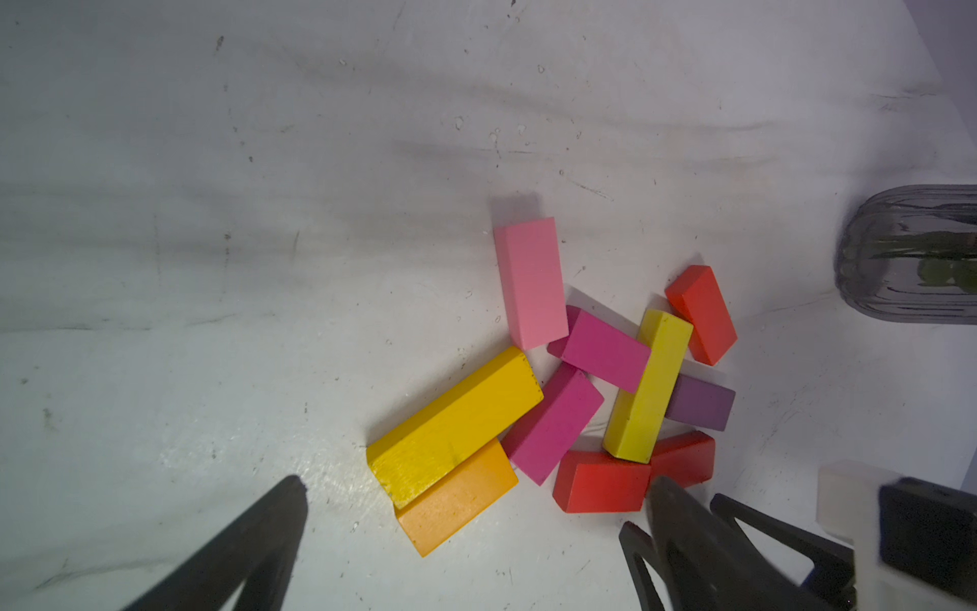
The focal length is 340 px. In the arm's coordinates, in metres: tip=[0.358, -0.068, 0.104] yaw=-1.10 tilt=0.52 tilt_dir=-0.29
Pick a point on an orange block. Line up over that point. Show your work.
Orange block: pixel (457, 498)
Spot straight below the gripper: (420, 391)
Gap right in the picture ≈ 0.015 m
Gap up in the picture ≈ -0.050 m
Picture right, in the arm's axes = (cos(yaw), sin(yaw)) = (cos(-1.10), sin(-1.10)) = (0.454, -0.891)
Picture up, in the arm's axes = (-sin(yaw), cos(yaw)) = (0.891, 0.454)
Move = gap right × picture right + gap up × picture up = 0.015 × (0.454, -0.891) + (-0.050) × (0.891, 0.454) = (-0.038, -0.036) m
Goal = tip + move = (0.358, -0.068) + (-0.038, -0.036) = (0.320, -0.104) m
Distance to move = √((-0.038)² + (-0.036)²) = 0.052 m
Lined up to begin with (within 0.02 m)? 0.052 ≥ 0.02, so no
